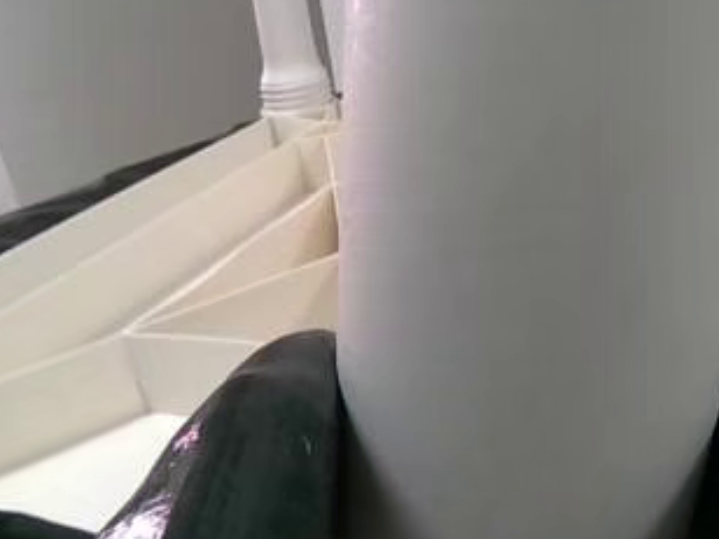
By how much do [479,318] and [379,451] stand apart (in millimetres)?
16

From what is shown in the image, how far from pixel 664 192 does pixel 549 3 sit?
15mm

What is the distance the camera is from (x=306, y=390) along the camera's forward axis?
0.08m

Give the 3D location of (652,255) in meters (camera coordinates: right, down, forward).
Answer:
(0.021, -0.001, 0.065)

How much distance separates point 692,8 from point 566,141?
0.040 ft

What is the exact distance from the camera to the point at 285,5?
2.126ft

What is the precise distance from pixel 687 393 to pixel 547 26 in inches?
1.18

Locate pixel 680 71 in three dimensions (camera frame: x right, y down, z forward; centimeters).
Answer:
(2.2, -1.4, 6.2)

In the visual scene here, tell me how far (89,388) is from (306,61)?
0.37 meters

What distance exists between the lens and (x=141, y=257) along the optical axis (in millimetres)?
476

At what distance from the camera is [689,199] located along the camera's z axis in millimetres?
65

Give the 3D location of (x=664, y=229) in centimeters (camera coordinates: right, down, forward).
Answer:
(2.2, -0.3, 6.5)

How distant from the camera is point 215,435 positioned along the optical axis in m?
0.07

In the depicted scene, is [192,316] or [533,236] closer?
[533,236]

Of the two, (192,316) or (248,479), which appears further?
(192,316)

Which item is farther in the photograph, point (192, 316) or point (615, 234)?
point (192, 316)

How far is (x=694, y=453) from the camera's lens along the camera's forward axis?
0.07 m

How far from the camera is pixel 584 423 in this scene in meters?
0.07

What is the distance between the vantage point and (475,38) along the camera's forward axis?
6.3 cm

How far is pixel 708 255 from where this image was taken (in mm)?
67
